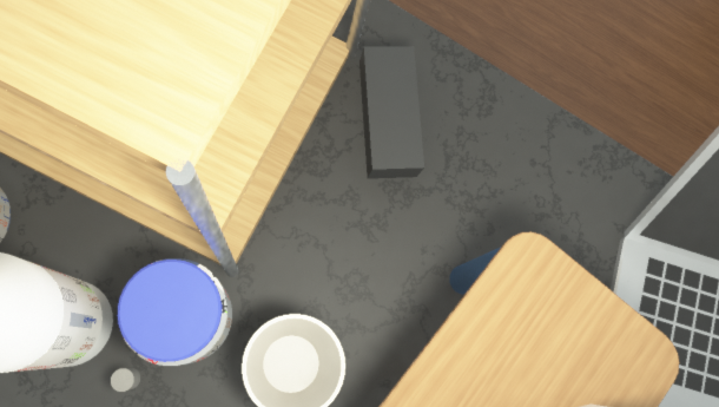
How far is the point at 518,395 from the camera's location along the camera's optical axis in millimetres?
490

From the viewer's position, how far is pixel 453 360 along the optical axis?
49.0cm

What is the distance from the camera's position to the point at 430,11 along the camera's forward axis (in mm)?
1579

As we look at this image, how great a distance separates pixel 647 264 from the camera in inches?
26.69

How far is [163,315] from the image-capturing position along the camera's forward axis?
0.526m

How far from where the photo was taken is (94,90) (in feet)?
0.927

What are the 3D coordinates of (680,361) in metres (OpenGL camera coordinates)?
(0.304, -0.150, -0.661)

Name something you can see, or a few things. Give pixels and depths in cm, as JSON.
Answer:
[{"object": "cap", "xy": [125, 379], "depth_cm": 58.1}, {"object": "block", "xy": [390, 112], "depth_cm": 65.2}]

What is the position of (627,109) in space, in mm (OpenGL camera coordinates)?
(615, 217, -1588)

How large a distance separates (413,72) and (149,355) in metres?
0.350

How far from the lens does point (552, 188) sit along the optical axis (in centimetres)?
69.5

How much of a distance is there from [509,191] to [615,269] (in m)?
0.127

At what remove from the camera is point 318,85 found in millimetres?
668
